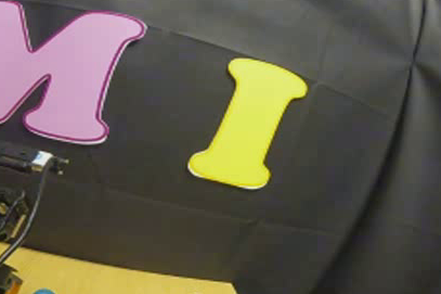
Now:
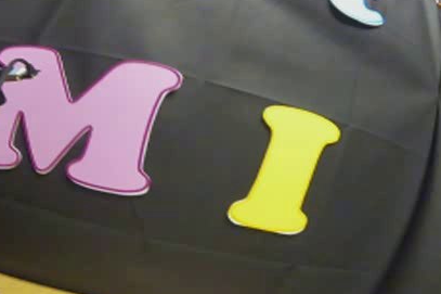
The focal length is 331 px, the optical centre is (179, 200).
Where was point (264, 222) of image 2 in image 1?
[226, 175]
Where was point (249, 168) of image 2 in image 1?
[211, 119]
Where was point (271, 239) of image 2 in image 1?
[232, 193]
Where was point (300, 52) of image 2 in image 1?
[271, 8]
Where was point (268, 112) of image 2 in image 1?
[233, 64]
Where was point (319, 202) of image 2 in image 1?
[282, 157]
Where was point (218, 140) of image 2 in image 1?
[179, 90]
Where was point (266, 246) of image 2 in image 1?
[226, 201]
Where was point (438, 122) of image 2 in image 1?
[410, 86]
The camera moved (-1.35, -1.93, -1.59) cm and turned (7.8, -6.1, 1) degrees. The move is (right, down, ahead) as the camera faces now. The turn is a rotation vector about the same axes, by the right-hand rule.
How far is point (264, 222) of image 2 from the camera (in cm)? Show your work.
Same point in image 1: (226, 175)
Lens distortion: too large to triangulate
Depth ≈ 61.0 cm
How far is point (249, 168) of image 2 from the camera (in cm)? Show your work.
Same point in image 1: (211, 119)
Lens distortion: too large to triangulate
Depth ≈ 58.4 cm
